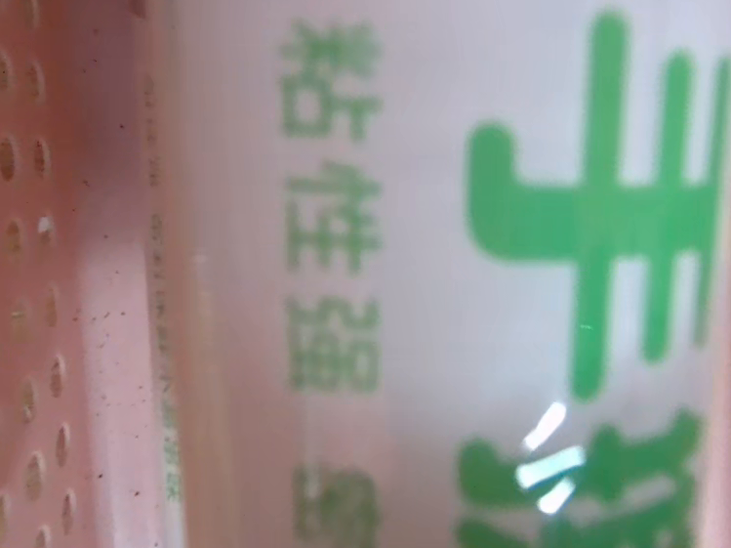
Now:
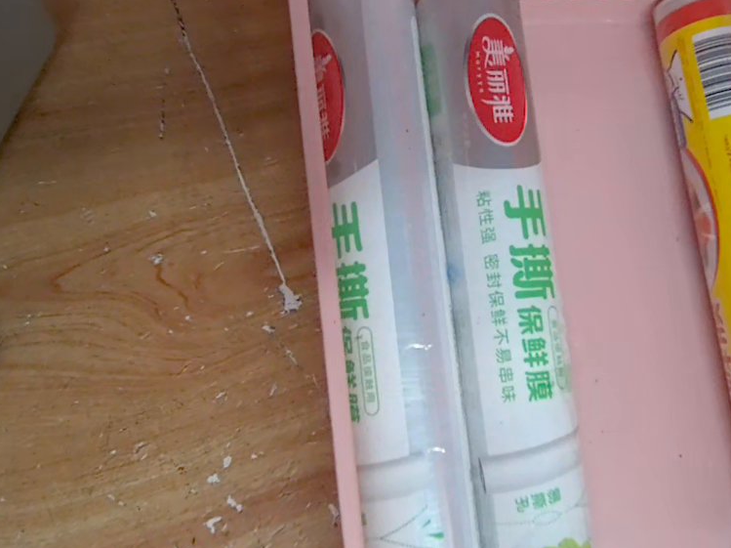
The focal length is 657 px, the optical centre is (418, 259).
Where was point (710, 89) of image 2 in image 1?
out of view
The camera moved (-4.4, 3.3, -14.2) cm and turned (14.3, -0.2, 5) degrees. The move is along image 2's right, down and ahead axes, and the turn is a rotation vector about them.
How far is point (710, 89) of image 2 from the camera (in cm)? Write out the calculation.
In image 1: out of view, so can't triangulate
Estimated depth ≈ 30.7 cm
